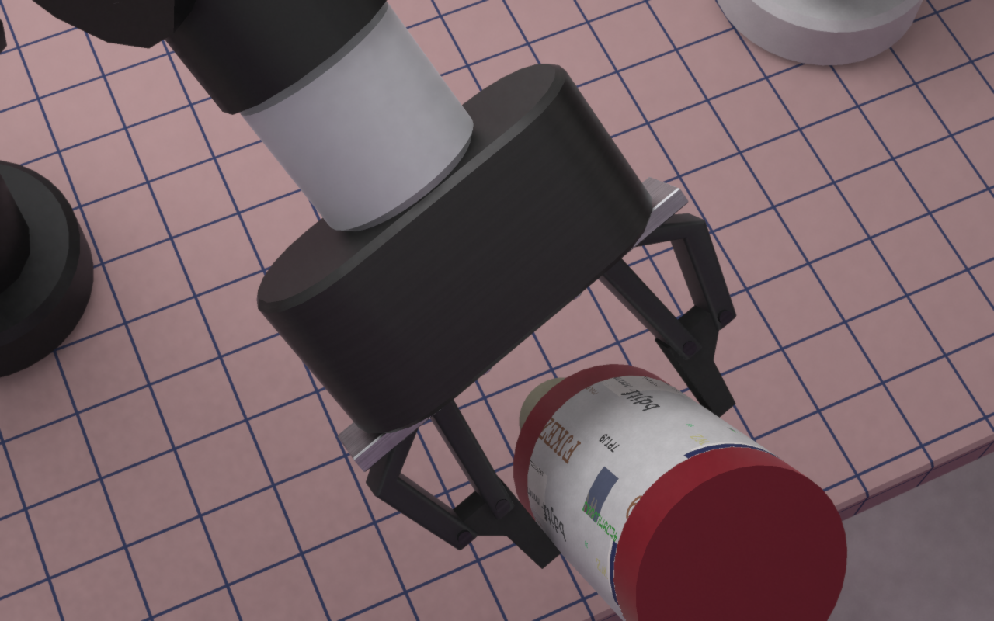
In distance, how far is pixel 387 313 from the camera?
1.336 ft

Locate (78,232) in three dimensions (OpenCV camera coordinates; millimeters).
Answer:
(-185, -35, 658)

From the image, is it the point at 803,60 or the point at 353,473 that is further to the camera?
the point at 803,60

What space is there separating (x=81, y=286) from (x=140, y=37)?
298 mm

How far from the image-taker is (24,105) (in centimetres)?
72.4

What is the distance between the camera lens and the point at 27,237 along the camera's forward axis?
2.127ft

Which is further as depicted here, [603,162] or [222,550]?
[222,550]

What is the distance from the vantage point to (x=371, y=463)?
43.3 centimetres

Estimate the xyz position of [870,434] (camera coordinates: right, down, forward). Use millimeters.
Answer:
(166, 55, 658)

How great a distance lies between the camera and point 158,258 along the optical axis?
68.9cm

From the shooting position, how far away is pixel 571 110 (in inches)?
16.40

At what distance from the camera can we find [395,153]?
1.303ft

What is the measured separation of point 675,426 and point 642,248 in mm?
271

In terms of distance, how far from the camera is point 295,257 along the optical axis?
0.43 m

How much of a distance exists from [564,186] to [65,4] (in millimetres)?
142

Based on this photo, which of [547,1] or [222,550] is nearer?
[222,550]

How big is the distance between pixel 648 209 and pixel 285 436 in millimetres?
270
